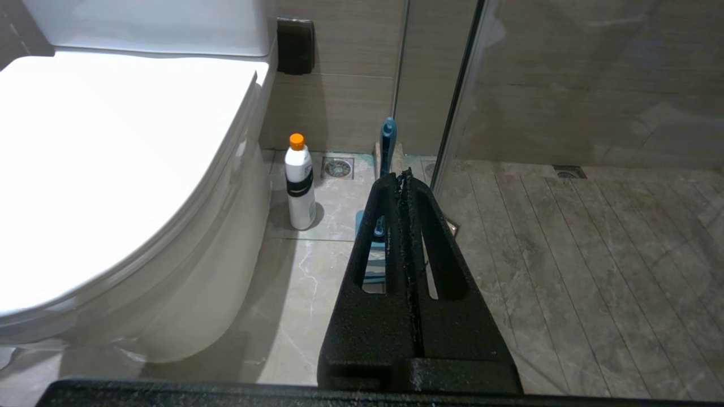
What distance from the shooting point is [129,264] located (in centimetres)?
36.5

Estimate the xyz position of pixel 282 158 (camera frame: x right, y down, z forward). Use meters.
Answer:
(-0.229, -0.127, 1.028)

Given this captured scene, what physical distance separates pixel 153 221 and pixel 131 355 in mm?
426

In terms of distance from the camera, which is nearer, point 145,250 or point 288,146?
point 145,250

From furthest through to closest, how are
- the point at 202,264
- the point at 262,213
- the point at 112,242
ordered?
the point at 262,213 → the point at 202,264 → the point at 112,242

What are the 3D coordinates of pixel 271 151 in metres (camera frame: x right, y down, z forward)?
(-0.265, -0.150, 1.043)

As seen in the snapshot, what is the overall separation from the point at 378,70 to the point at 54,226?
72.3 centimetres

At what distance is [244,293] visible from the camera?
0.752m

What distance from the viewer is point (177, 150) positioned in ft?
1.511

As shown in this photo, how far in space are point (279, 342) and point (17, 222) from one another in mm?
448

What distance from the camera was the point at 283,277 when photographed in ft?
2.584

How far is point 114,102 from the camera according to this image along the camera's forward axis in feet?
1.754

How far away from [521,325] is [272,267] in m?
0.522

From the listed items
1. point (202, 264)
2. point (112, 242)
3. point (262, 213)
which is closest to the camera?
point (112, 242)

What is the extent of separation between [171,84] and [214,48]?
0.352 feet

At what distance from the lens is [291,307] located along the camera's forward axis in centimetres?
74.7

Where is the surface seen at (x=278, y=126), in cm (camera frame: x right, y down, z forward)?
(-23.4, -21.3, 100.3)

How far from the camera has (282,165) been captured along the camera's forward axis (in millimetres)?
1007

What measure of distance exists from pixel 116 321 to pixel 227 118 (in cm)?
28.5

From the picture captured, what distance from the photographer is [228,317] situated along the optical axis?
696mm

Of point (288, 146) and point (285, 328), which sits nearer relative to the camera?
point (285, 328)

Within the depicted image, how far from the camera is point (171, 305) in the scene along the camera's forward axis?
50.9 centimetres

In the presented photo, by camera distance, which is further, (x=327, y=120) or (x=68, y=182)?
(x=327, y=120)
